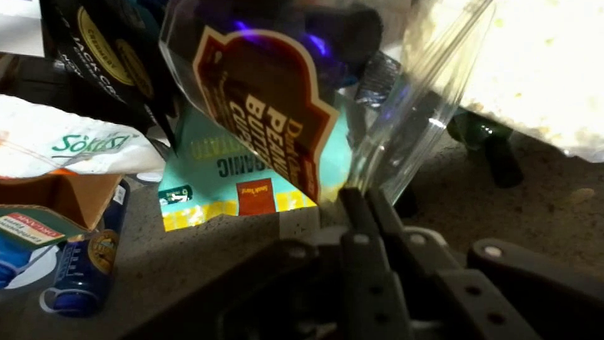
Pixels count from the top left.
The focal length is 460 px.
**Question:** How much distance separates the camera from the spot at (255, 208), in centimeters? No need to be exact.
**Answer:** 52 cm

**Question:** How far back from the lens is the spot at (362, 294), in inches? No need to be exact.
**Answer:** 4 in

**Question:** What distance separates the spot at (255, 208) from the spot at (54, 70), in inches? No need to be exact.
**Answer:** 12 in

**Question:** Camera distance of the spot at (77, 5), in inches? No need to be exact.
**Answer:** 17 in

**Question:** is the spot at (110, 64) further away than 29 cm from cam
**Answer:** Yes

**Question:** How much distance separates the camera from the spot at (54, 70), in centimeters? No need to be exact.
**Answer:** 57 cm

